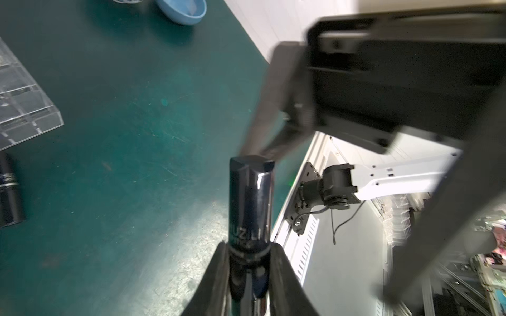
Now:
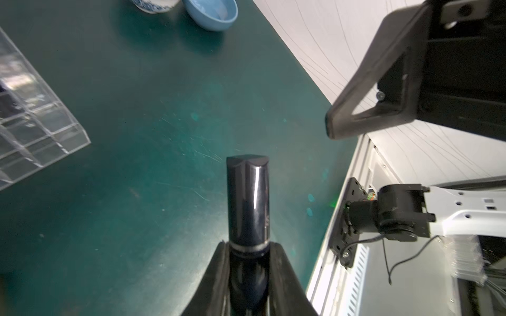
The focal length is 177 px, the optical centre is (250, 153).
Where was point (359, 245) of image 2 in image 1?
[310, 216]
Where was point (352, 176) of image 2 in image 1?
[308, 161]
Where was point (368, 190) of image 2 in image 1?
[322, 174]
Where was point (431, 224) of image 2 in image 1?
[355, 194]
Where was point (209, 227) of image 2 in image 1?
[177, 198]
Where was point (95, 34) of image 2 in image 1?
[64, 20]
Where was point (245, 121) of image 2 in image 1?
[212, 109]
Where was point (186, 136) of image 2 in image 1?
[156, 119]
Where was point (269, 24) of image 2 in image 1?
[238, 22]
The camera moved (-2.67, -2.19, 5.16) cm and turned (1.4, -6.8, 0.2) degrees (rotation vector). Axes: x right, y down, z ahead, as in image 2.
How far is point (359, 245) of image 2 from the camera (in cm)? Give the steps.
In image 1: (310, 216)
Lens distortion: small, but non-square pixels can throw off triangulation
Depth by eye ≈ 41.7 cm
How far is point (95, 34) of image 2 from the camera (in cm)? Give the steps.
In image 1: (64, 20)
Lens distortion: small, but non-square pixels can throw off triangulation
Depth by eye ≈ 25.0 cm
